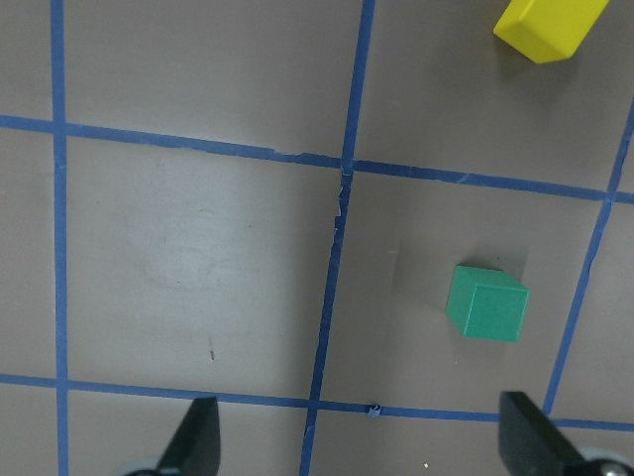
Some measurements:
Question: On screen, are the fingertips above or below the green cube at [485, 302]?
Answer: below

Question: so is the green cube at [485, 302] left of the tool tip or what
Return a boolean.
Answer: false

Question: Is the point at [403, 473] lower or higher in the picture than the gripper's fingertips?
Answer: lower

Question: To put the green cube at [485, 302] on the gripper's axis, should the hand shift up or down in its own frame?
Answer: down

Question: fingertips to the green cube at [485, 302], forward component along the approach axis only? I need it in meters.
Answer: 0.224 meters

